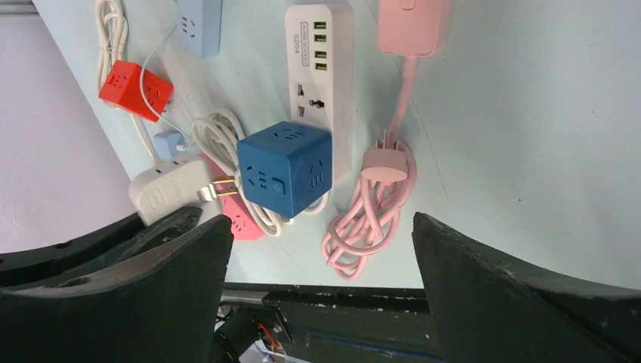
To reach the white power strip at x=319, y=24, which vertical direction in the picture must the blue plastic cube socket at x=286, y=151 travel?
Up
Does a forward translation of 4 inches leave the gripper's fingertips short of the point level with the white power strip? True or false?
True
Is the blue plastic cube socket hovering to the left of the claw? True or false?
True
